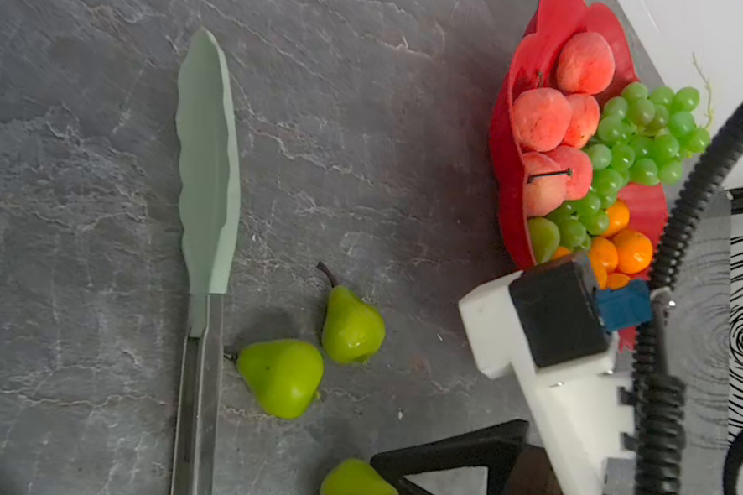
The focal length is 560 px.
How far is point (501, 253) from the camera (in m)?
0.39
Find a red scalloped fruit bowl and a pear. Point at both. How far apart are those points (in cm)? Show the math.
Red scalloped fruit bowl: at (563, 17), depth ≈ 40.2 cm
Pear: at (283, 367), depth ≈ 22.5 cm
Difference across the image ≈ 26.6 cm
Depth difference = 40.2 - 22.5 = 17.7 cm
Distance = √(difference across the image² + depth difference²) = √(26.6² + 17.7²) = 32.0 cm
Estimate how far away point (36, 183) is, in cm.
19.1
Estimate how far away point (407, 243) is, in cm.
32.3
